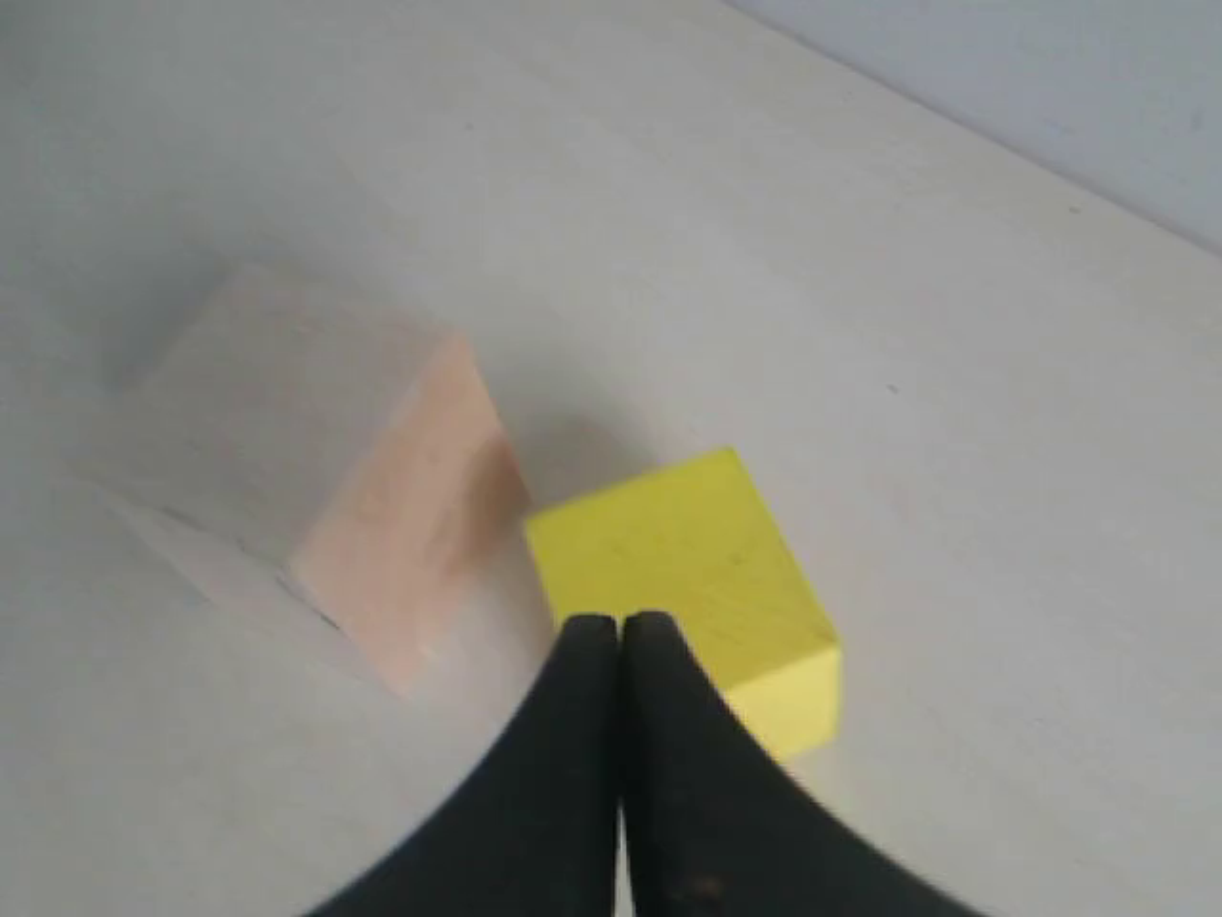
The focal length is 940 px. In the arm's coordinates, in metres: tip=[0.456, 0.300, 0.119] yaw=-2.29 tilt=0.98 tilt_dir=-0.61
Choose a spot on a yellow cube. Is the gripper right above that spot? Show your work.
Yellow cube: at (680, 539)
Where the gripper would land: (699, 896)
Error right in the picture ≈ 0.003 m
Error up in the picture ≈ 0.069 m
Picture right, in the arm's axes = (cos(yaw), sin(yaw)) = (cos(-2.29), sin(-2.29)) = (-0.659, -0.752)
Picture up, in the arm's axes = (-sin(yaw), cos(yaw)) = (0.752, -0.659)
Move = error right × picture right + error up × picture up = 0.003 × (-0.659, -0.752) + 0.069 × (0.752, -0.659) = (0.050, -0.048) m
New position = tip + move = (0.456, 0.300) + (0.050, -0.048) = (0.506, 0.252) m
Distance to move = √(0.050² + (-0.048)²) = 0.069 m
Lined up (within 0.02 m)? 0.069 ≥ 0.02, so no
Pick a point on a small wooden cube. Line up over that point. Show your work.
Small wooden cube: at (316, 428)
Where the gripper would land: (699, 896)
Error right in the picture ≈ -0.091 m
Error up in the picture ≈ 0.101 m
Picture right, in the arm's axes = (cos(yaw), sin(yaw)) = (cos(-2.29), sin(-2.29)) = (-0.659, -0.752)
Picture up, in the arm's axes = (-sin(yaw), cos(yaw)) = (0.752, -0.659)
Move = error right × picture right + error up × picture up = -0.091 × (-0.659, -0.752) + 0.101 × (0.752, -0.659) = (0.136, 0.002) m
New position = tip + move = (0.456, 0.300) + (0.136, 0.002) = (0.592, 0.302) m
Distance to move = √(0.136² + 0.002²) = 0.136 m
Lined up already (within 0.02 m)? 0.136 ≥ 0.02, so no
